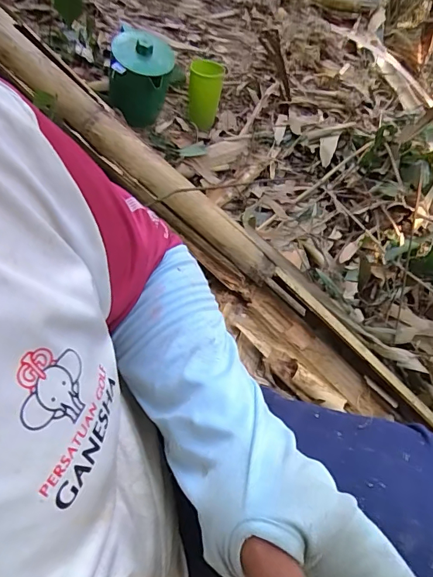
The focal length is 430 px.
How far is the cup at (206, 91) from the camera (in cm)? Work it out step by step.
Edge pixels: (211, 60), (199, 131)
Real size ≈ 16.0 cm
Apparent size = √((211 − 199)² + (131 − 60)²) = 72 px
Depth = focal length × real size ÷ apparent size = 430 × 16.0 ÷ 72 = 95.6 cm
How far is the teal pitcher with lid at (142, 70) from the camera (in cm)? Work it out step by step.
Edge pixels: (140, 29), (140, 128)
Real size ≈ 21.3 cm
Apparent size = 128 − 29 = 99 px
Depth = focal length × real size ÷ apparent size = 430 × 21.3 ÷ 99 = 92.5 cm
